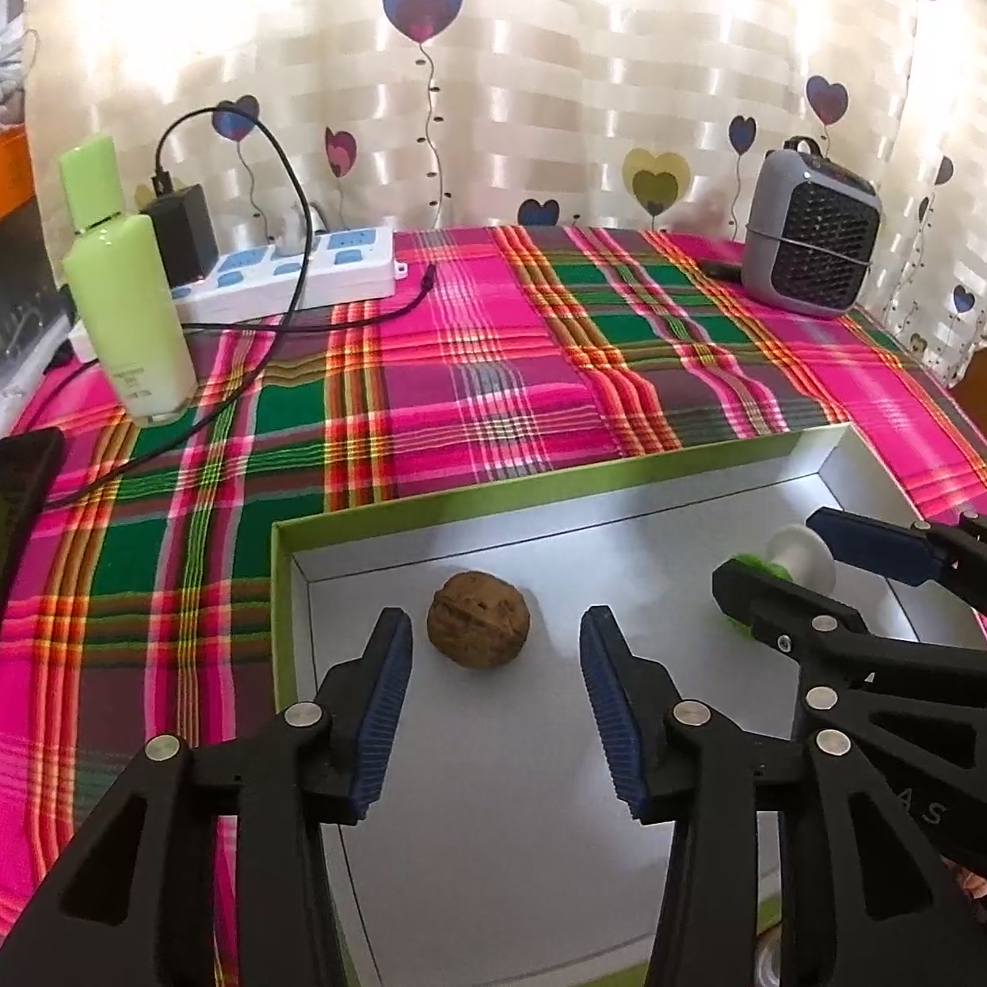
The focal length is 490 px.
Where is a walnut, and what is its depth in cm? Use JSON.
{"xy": [478, 619], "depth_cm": 13.2}
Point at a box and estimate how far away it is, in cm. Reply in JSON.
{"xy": [417, 516], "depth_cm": 14.8}
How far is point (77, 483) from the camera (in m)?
0.183
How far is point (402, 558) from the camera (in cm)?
16.1
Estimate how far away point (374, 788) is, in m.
0.072
